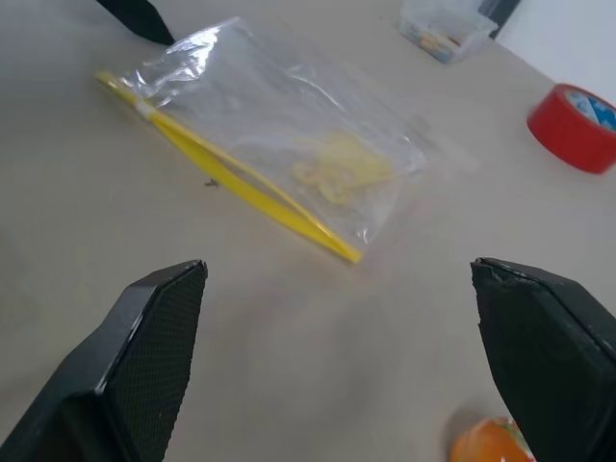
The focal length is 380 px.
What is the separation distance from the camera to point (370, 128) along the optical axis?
0.327 m

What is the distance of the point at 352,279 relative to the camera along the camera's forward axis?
0.219 meters

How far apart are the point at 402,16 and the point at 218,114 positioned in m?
0.407

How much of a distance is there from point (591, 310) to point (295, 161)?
0.720ft

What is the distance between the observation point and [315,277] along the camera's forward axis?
0.214 metres

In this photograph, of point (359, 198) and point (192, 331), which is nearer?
point (192, 331)

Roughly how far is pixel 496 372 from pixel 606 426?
0.093 ft

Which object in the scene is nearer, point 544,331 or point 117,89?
point 544,331

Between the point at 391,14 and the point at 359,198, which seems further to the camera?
the point at 391,14

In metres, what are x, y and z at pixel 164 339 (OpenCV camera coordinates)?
(-0.026, 0.021, 0.072)

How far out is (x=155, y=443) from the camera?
67 millimetres

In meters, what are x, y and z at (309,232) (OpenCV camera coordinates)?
(0.005, 0.001, 0.232)

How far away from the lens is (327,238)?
9.16 inches

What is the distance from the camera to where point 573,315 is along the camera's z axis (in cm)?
6.4

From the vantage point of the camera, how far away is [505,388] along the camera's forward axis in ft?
0.263

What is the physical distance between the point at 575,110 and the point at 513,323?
449 millimetres

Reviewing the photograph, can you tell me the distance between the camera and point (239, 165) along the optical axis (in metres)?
0.249

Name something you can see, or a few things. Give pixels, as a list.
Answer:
- bag [280,135]
- snack [491,446]
